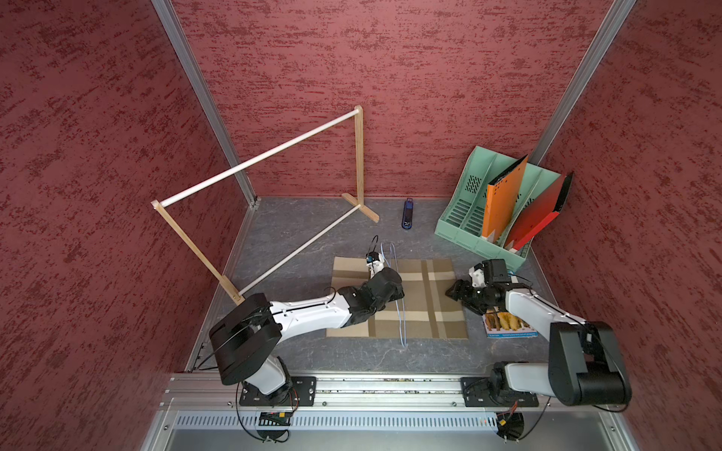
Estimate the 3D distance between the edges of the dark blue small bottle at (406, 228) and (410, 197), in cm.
14.8
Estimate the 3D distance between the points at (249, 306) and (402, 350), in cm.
53.6
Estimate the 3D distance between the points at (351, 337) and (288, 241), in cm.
45.7
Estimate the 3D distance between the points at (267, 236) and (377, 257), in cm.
53.8
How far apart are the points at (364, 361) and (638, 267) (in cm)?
76.5
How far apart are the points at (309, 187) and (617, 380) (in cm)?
112.3
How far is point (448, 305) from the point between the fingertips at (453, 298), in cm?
3.6
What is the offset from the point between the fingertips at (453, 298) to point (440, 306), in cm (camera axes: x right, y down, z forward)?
-4.7, 2.3, -0.7
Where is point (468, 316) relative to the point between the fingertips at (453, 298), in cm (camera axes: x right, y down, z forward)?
4.3, 5.3, -1.8
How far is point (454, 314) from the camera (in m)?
0.889
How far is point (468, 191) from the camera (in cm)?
119.6
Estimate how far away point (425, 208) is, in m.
1.202
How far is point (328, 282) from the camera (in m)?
0.960
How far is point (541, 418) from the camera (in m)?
0.713
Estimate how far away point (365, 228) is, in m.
1.134
